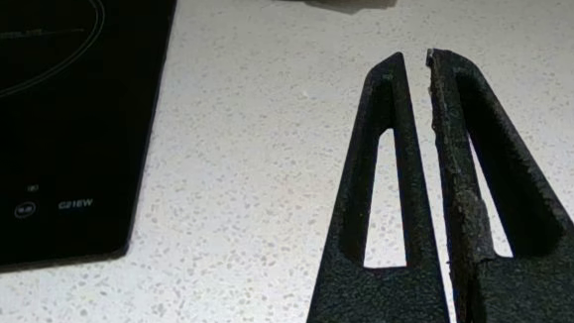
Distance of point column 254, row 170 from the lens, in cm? 44.5
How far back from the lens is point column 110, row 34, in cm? 57.3
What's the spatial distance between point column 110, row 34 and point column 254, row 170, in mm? 218
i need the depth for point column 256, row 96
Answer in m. 0.499
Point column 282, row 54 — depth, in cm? 53.3
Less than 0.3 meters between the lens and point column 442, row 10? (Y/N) N
